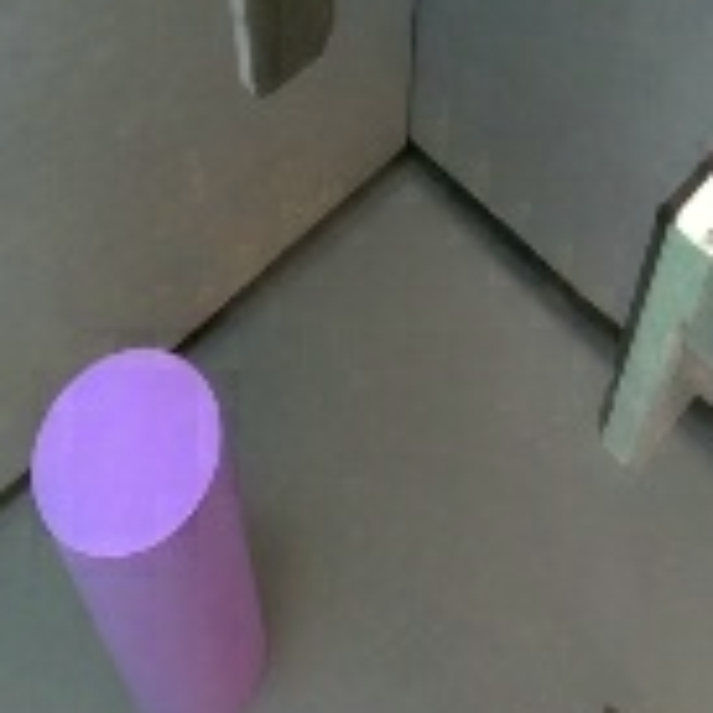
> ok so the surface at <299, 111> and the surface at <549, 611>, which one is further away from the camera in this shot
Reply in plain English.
Comparing the surface at <299, 111> with the surface at <549, 611>, the object at greater depth is the surface at <299, 111>.
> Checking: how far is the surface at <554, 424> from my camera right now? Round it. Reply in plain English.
Along the camera's viewing axis, the surface at <554, 424> is 34 centimeters out.
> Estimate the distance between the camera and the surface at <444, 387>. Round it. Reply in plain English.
The surface at <444, 387> is at a depth of 35 centimeters.
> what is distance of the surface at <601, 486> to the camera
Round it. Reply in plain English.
The z-distance from the camera to the surface at <601, 486> is 32 centimeters.
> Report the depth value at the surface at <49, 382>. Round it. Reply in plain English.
In this image, the depth of the surface at <49, 382> is roughly 33 centimeters.
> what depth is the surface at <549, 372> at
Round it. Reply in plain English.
Looking through the camera, the surface at <549, 372> is about 35 centimeters away.
